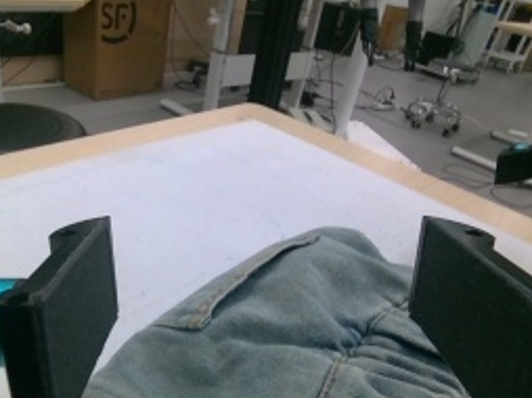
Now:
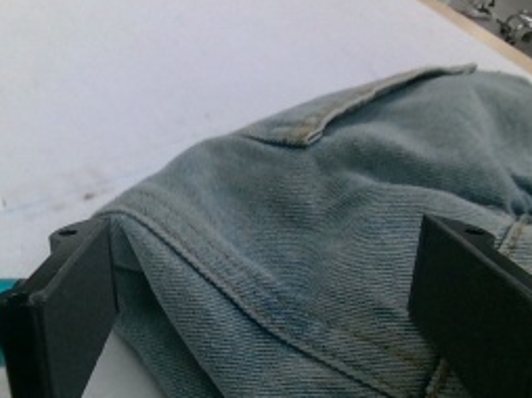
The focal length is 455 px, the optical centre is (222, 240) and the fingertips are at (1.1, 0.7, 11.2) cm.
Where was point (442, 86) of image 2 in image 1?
[292, 261]
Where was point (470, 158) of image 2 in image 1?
[307, 318]
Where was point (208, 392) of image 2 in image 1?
out of view
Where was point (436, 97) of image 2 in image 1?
[287, 273]
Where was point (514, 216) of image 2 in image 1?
[343, 351]
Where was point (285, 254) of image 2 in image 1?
out of view
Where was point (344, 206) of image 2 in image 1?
[231, 364]
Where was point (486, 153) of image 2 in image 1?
[320, 311]
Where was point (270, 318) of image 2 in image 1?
out of view
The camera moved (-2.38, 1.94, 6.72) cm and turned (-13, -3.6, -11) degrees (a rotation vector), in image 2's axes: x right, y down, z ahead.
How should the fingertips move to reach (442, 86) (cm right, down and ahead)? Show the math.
Match in image 1: (292, 261)
Lens distortion: small
Corrected for the turn = (292, 261) rotated by (13, 3.6, 11) degrees = (327, 173)
Shift in x = 327 − 442 = -115 px
Pixels from centre = 327 − 222 = 105 px
Depth = (focal length × move right − pixels from centre × move ahead) / shift = (455 × (-2.38) − 105 × 6.72) / (-115) = (-1082.9 − 705.6) / (-115) = -1788.5 / (-115) = 15.6 cm
Right of the camera = (x − centre x) × depth / focal length = (442 − 222) × 15.6 / 455 = 7.5 cm
Down from the camera = (y − centre y) × depth / focal length = (86 − 240) × 15.6 / 455 = -5.3 cm
Offset = (right, down, depth) − fingertips = (7.5, -5.3, 15.6) − (1.1, 0.7, 11.2) = (6.4, -6.0, 4.4) cm
Between the fingers? no
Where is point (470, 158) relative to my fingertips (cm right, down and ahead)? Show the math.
Match in image 1: (307, 318)
Lens distortion: small
Corrected for the turn = (307, 318) rotated by (13, 3.6, 11) degrees = (329, 232)
Shift in x = 329 − 470 = -141 px
Pixels from centre = 329 − 222 = 107 px
Depth = (focal length × move right − pixels from centre × move ahead) / shift = (455 × (-2.38) − 107 × 6.72) / (-141) = (-1082.9 − 719.04) / (-141) = -1801.94 / (-141) = 12.8 cm
Right of the camera = (x − centre x) × depth / focal length = (470 − 222) × 12.8 / 455 = 7.0 cm
Down from the camera = (y − centre y) × depth / focal length = (158 − 240) × 12.8 / 455 = -2.3 cm
Offset = (right, down, depth) − fingertips = (7.0, -2.3, 12.8) − (1.1, 0.7, 11.2) = (5.9, -3.0, 1.6) cm
Between the fingers? no
